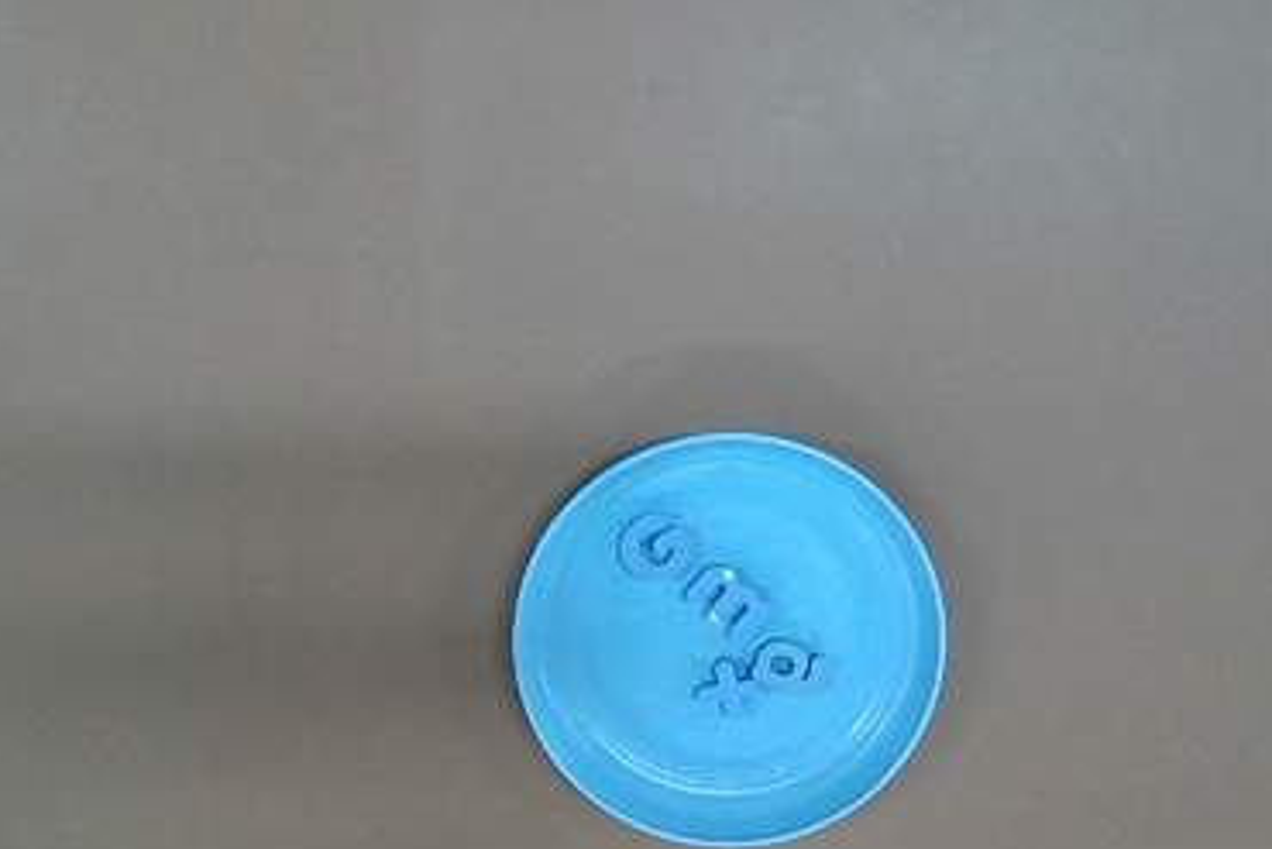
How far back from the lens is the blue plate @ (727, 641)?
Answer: 62.7 centimeters
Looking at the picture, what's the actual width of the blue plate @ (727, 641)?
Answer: 19.7 centimeters
